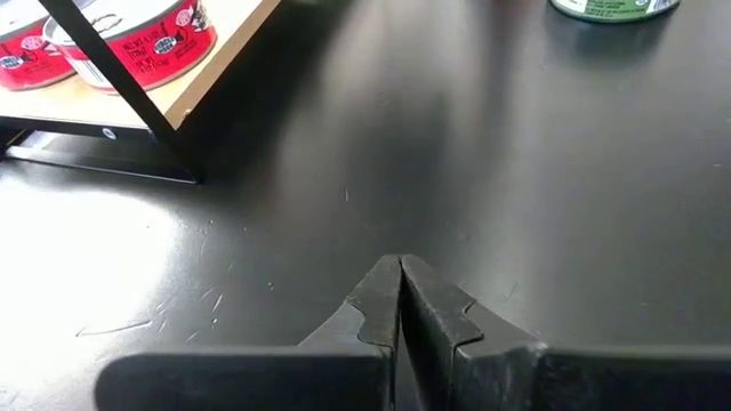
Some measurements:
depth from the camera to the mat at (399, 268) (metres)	0.094
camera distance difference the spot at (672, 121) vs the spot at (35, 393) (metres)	0.027
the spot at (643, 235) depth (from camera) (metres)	0.154
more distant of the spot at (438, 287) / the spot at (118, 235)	spot at (118, 235)
